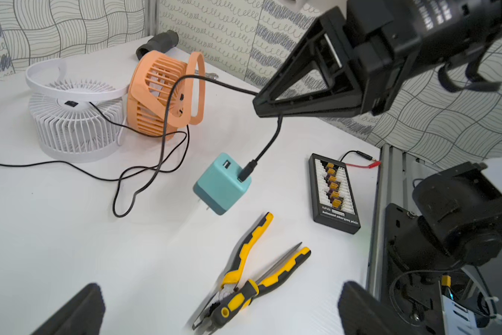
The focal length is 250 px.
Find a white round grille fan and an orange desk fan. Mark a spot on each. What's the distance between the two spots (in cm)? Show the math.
White round grille fan: pixel (76, 136), depth ≈ 35.4 cm
Orange desk fan: pixel (158, 70), depth ≈ 37.8 cm
Offset across the image ≈ 14.4 cm
Depth offset = 37.8 - 35.4 = 2.4 cm
Total distance = √(offset across the image² + depth offset²) = √(14.4² + 2.4²) = 14.6 cm
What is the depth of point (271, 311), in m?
0.287
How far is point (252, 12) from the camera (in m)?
0.625
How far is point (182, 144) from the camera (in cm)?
45.5
